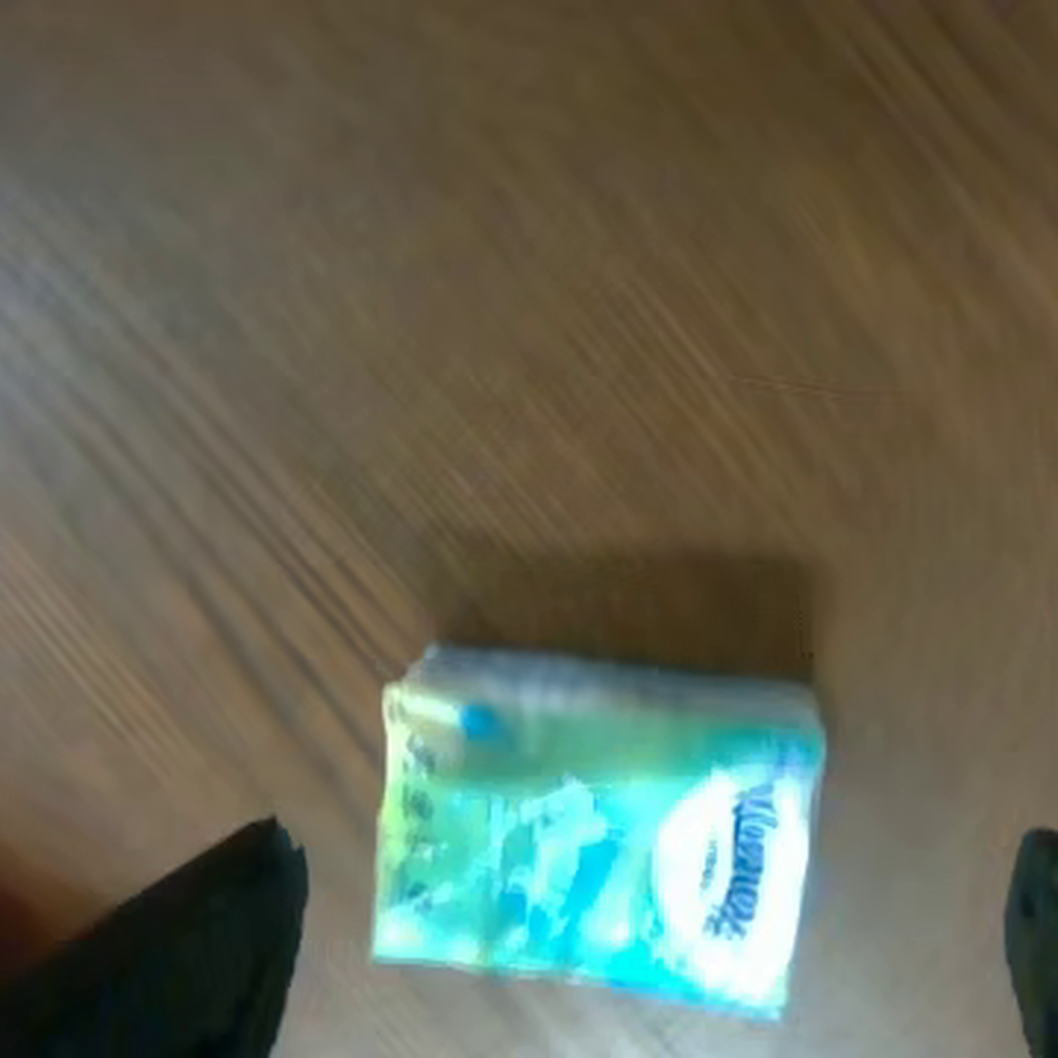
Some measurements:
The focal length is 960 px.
Query: Can I get the width of the packet at <595, 818>?
Options: 4.6 cm | 7.1 cm
Result: 7.1 cm
Query: How far back from the lens is the packet at <595, 818>?
Options: 15.9 cm | 7.8 cm
Result: 15.9 cm
